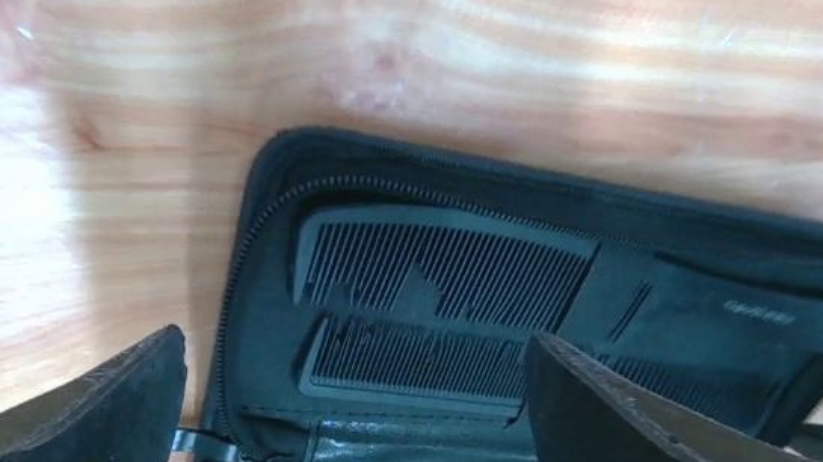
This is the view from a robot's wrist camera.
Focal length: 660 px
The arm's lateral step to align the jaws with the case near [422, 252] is 0.018 m to the right.
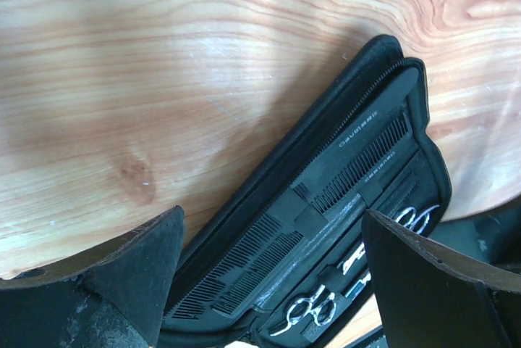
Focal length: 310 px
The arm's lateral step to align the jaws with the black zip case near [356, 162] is 0.054 m to the right.
